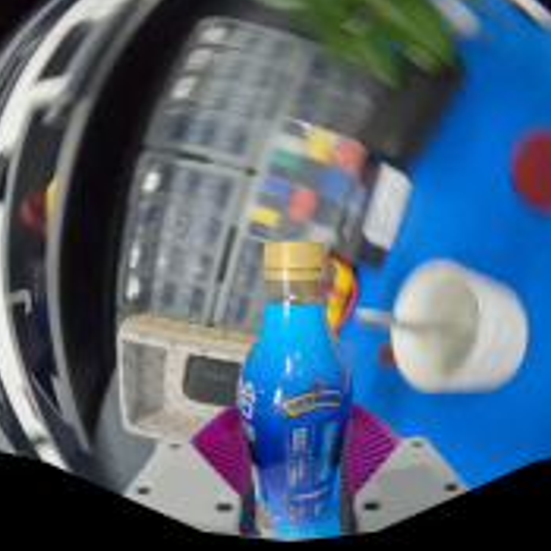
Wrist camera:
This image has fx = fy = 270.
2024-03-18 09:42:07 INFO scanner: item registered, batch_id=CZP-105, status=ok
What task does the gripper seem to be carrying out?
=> It seems to be grasping a bottle to pick it up or move it.
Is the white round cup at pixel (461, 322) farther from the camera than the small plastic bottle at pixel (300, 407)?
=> Yes
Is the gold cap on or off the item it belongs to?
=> The gold cap is on.
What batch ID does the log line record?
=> CZP-105
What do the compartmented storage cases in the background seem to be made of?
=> Clear plastic
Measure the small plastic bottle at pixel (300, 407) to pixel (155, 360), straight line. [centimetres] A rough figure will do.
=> 46
